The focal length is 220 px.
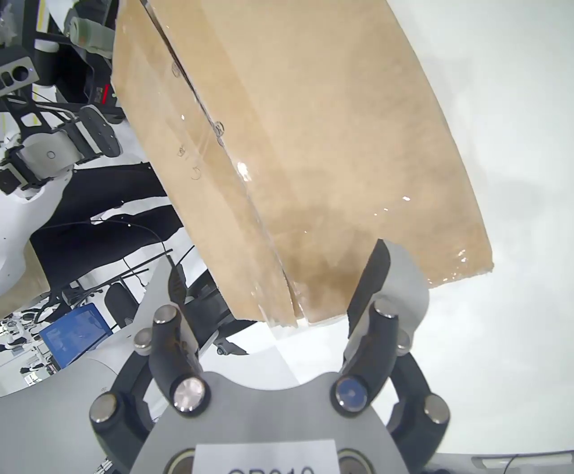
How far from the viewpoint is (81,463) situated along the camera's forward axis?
33.3 cm

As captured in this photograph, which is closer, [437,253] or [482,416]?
[437,253]

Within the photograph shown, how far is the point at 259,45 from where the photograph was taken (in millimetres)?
125

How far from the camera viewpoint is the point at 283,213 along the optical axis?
0.480 feet

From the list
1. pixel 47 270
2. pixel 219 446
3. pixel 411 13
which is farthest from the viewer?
pixel 47 270

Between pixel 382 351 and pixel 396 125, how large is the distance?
116 mm

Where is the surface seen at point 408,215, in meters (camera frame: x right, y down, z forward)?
(0.075, -0.012, 0.123)

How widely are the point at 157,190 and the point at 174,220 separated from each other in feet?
0.466

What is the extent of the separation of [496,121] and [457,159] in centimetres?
16.8

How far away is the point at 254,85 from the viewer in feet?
0.427

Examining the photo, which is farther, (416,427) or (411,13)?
(411,13)

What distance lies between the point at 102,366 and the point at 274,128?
1.864 feet

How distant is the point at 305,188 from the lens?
0.132 metres

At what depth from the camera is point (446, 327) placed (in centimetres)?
29.3

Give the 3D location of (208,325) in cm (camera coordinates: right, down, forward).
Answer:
(-27.6, 34.9, 85.4)

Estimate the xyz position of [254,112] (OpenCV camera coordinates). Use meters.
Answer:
(-0.016, -0.079, 0.135)

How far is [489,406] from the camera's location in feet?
0.965

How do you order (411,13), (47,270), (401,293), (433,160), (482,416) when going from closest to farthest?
(401,293) → (433,160) → (411,13) → (482,416) → (47,270)

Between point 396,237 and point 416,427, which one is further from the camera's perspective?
point 396,237

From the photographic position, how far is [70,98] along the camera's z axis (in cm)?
96.8

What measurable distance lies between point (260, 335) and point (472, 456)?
2.206 ft

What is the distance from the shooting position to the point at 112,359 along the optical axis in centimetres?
44.6

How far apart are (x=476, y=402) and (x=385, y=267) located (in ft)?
1.368
